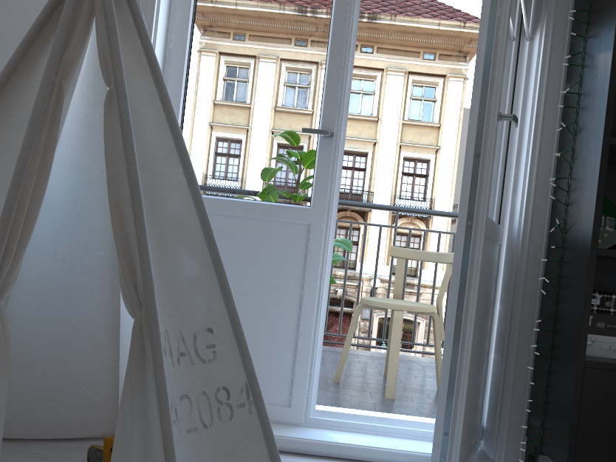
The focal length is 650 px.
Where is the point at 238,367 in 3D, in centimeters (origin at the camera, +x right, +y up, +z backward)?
(-16, -32, -151)

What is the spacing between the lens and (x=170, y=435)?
1.18 m

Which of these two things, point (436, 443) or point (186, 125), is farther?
point (186, 125)

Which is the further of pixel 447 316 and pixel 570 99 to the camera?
pixel 570 99

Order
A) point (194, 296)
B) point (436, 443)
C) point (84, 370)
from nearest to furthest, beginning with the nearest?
point (194, 296) < point (436, 443) < point (84, 370)

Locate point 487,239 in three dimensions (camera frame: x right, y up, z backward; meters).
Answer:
(0.50, -0.02, -1.85)

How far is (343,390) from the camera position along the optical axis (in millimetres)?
3076

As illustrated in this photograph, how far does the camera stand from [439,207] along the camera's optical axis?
24.5 m

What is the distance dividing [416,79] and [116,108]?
79.8 ft

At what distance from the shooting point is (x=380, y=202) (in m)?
24.5

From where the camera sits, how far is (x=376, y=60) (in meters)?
24.7

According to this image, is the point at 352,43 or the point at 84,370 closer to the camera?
the point at 84,370

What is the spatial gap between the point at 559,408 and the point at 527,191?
2.28 ft

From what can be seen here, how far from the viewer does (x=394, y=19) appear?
79.1ft

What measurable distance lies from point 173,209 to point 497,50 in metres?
0.95

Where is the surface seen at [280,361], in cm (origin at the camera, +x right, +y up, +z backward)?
(-10, -46, -230)

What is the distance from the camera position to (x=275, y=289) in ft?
7.55

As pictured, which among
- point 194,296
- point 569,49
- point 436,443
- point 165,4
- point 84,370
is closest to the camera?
point 194,296

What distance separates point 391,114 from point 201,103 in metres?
22.9

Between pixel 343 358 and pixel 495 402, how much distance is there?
3.86 ft

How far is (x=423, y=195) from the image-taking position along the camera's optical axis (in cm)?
2473

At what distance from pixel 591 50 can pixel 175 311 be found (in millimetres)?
1410

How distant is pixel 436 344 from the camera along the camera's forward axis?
329cm
